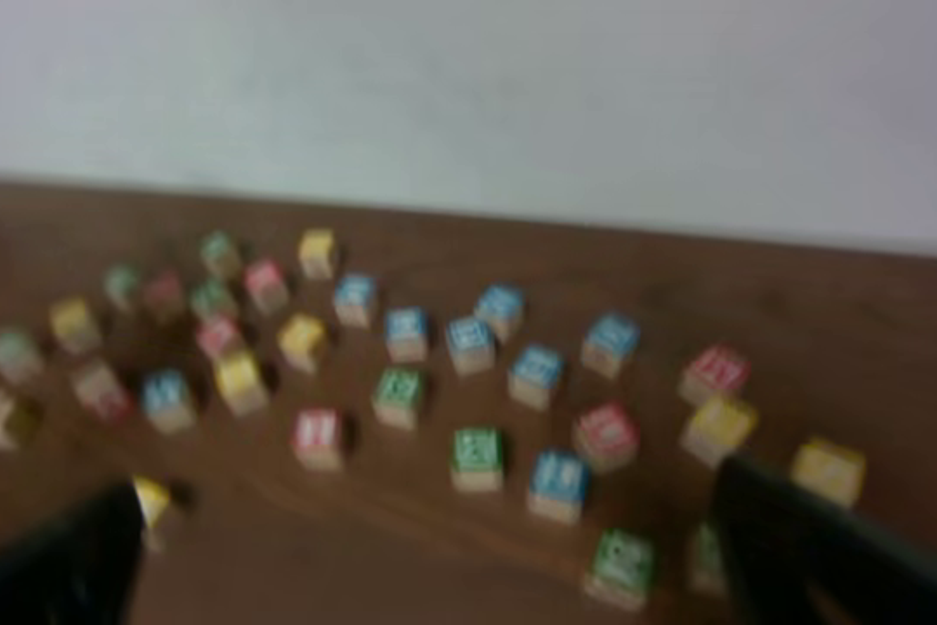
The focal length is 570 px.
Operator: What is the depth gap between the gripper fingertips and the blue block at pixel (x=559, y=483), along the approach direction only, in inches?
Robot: ~8.5 in
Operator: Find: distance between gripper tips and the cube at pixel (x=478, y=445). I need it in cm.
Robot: ~30.9 cm
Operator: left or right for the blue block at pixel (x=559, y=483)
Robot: Right
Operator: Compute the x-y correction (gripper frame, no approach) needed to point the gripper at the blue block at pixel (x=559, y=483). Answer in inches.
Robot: Right 3.7 in; down 7.2 in
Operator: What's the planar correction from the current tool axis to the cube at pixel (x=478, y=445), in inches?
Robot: Right 1.7 in; down 7.0 in
